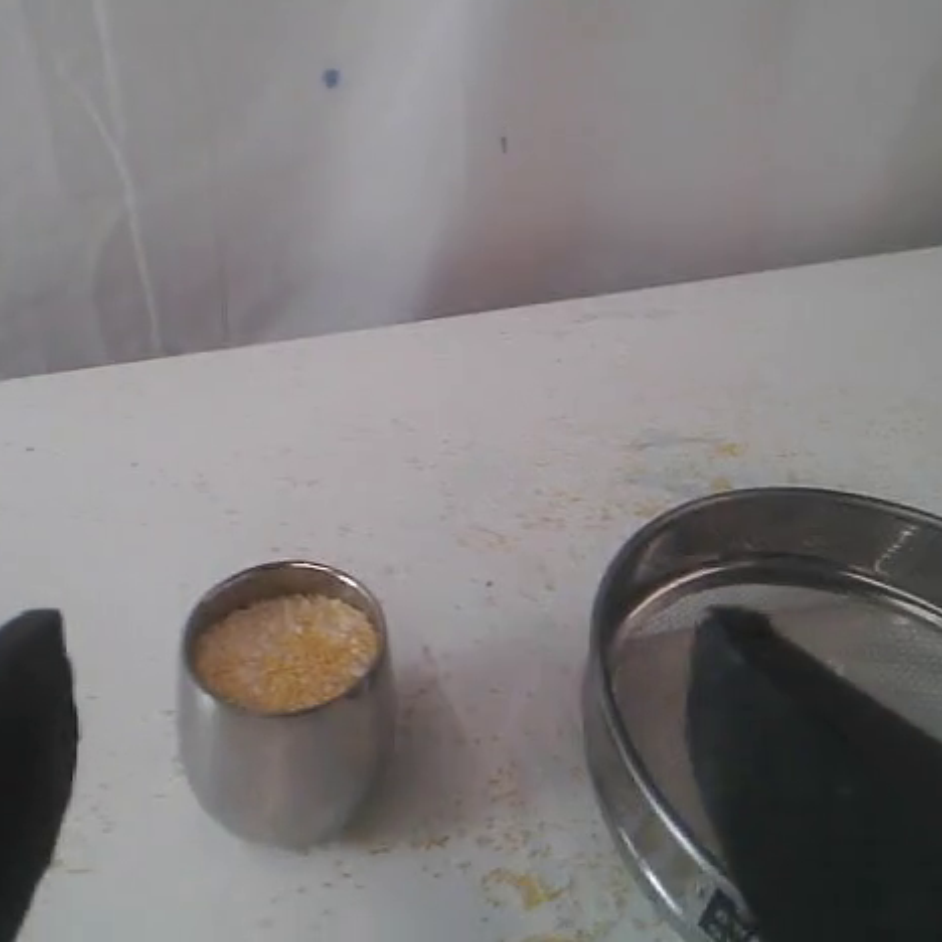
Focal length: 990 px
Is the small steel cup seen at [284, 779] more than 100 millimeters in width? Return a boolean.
False
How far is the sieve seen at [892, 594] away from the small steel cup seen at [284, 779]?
Approx. 10.7 inches.
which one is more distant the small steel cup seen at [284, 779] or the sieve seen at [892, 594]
The sieve.
